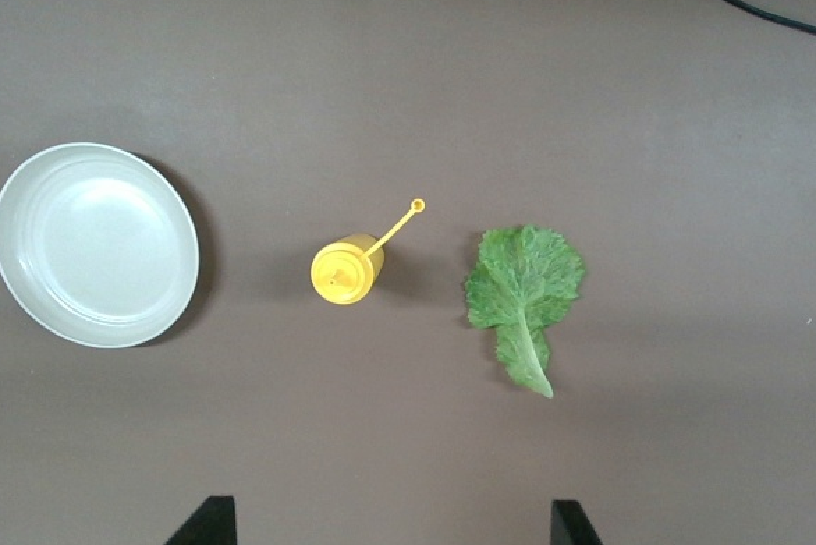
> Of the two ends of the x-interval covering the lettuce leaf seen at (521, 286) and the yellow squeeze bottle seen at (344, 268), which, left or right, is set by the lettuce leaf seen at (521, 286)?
Right.
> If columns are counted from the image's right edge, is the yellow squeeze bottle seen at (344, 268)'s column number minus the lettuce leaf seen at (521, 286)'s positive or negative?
Positive.
